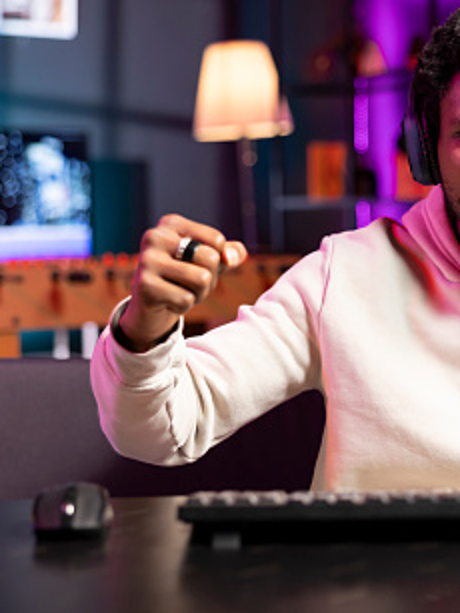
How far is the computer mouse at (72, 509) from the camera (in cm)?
77.1
